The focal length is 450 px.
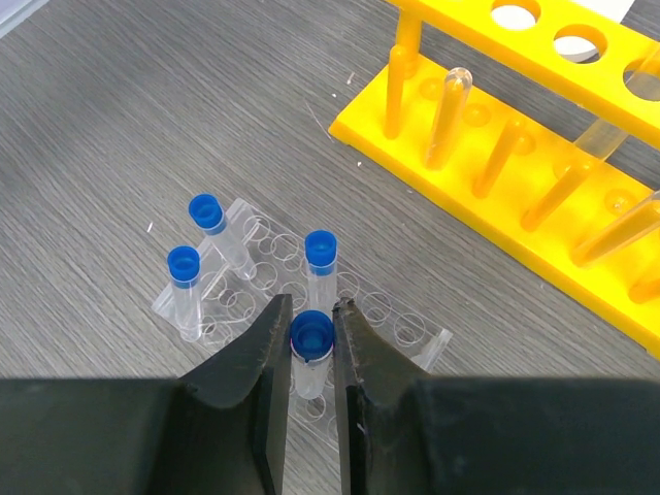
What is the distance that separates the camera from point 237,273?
0.253 meters

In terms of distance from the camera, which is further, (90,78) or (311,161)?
(90,78)

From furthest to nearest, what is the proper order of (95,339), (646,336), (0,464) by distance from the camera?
(95,339)
(646,336)
(0,464)

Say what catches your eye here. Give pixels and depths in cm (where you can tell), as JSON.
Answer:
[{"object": "clear grid rack", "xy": [398, 328]}, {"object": "small blue-capped tube", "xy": [311, 335], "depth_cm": 12.6}, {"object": "yellow tube rack", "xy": [548, 165], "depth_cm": 25.9}]

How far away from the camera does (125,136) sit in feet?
0.996

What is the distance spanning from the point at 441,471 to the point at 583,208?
257mm

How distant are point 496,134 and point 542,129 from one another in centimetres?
2.7

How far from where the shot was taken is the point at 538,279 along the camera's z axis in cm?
25.2

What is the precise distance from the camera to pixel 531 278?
252 millimetres

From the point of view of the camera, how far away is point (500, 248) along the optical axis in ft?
0.846

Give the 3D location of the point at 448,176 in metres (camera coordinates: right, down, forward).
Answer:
(0.068, -0.041, 0.260)

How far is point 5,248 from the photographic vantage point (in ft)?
0.922

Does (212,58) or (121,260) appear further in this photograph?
(212,58)

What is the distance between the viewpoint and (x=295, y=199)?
27.8cm

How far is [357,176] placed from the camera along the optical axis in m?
0.281

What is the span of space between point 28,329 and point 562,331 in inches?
12.11

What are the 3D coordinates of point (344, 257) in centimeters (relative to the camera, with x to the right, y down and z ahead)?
(0.9, 0.6, 26.3)

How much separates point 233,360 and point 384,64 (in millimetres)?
271
